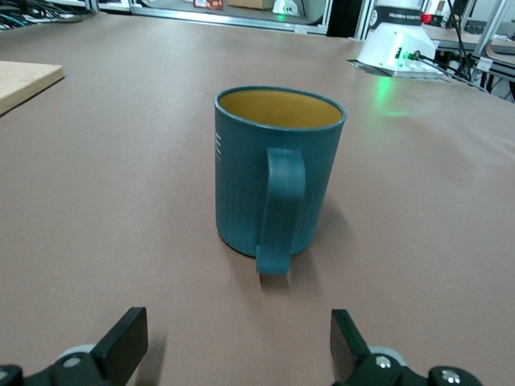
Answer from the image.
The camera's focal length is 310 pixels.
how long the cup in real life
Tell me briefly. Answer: Around 4.6 inches, longest side.
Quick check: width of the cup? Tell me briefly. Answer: It's about 2.8 inches across.
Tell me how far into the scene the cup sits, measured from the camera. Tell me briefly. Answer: It's about 5.9 inches away.
